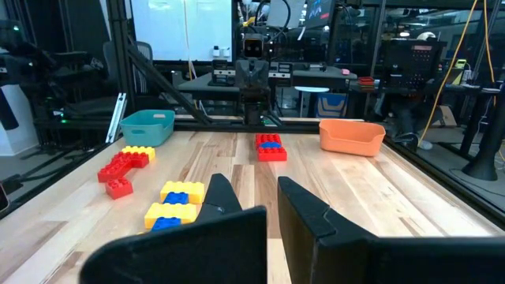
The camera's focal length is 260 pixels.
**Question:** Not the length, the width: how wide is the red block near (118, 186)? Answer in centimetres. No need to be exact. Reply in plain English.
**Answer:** 4 cm

